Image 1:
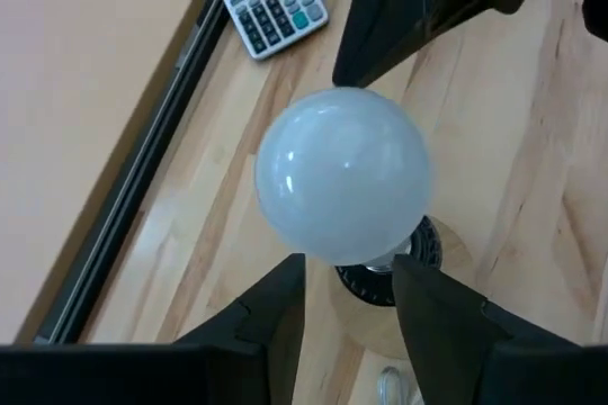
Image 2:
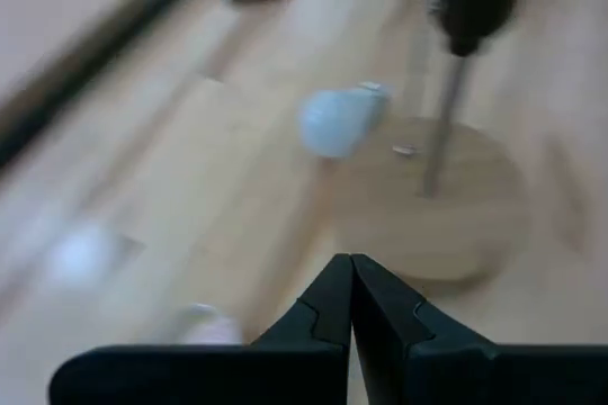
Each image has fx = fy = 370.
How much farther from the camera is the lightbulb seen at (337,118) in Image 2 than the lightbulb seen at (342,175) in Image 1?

19.8 cm

